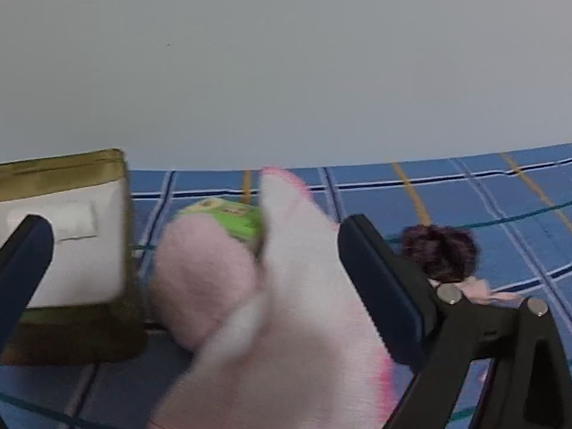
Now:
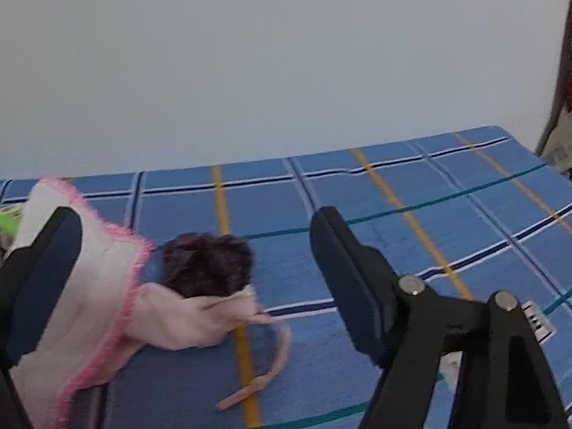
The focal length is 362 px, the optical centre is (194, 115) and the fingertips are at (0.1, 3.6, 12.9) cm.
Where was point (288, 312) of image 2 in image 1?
[512, 290]
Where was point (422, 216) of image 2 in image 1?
[568, 213]
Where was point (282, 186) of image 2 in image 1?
[459, 184]
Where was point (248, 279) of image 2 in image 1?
[475, 266]
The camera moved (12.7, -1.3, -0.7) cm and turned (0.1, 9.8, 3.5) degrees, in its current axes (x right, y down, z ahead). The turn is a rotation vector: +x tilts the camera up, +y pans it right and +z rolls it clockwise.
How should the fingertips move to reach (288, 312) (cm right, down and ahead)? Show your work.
In image 1: (512, 290)
Lens distortion: too large to triangulate
Estimated depth ≈ 19.0 cm
Right of the camera ≈ 5.7 cm
Down from the camera ≈ 11.9 cm
From the fingertips = (right, down, depth) - fingertips = (5.7, 11.9, 19.0) - (0.1, 3.6, 12.9) = (5.6, 8.3, 6.1) cm
Between the fingers? no
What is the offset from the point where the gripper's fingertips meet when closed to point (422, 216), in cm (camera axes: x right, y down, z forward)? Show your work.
In image 1: (568, 213)
Lens distortion: too large to triangulate
Estimated depth ≈ 24.8 cm
Right of the camera ≈ 18.9 cm
Down from the camera ≈ 8.4 cm
From the fingertips = (right, down, depth) - fingertips = (18.9, 8.4, 24.8) - (0.1, 3.6, 12.9) = (18.8, 4.8, 11.9) cm
Between the fingers? no
